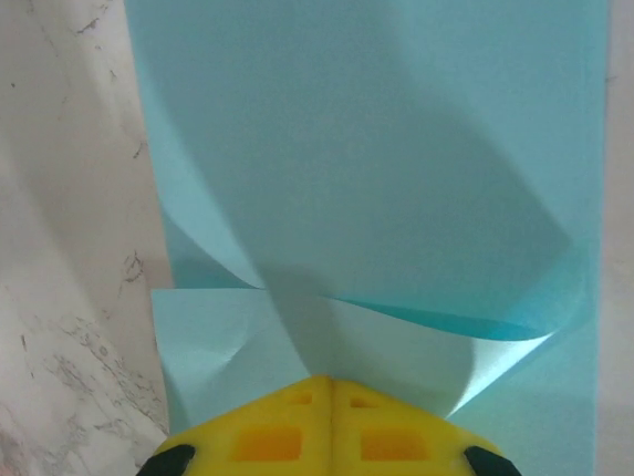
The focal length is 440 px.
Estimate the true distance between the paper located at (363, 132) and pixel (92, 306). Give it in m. Roughly 0.127 m.
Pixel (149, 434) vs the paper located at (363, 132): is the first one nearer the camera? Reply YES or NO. NO.
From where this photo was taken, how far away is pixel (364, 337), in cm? Roughly 8.6 cm.
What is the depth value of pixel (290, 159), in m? Roughly 0.089 m.
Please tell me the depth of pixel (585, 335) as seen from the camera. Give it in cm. Roughly 6.2 cm.
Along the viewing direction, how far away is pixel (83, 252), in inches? Roughly 6.0 in.
